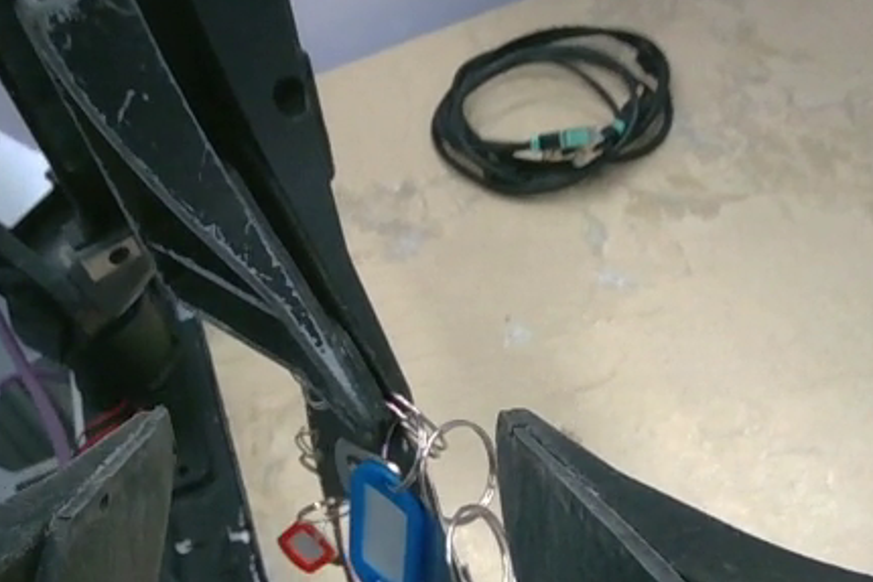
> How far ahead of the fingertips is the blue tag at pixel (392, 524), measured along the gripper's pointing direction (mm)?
It's 22 mm.
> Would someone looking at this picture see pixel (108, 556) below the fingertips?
Yes.
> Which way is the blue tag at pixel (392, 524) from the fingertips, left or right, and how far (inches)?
My estimate is 0.5 in right.
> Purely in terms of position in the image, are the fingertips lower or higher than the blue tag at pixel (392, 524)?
The fingertips are higher in the image.
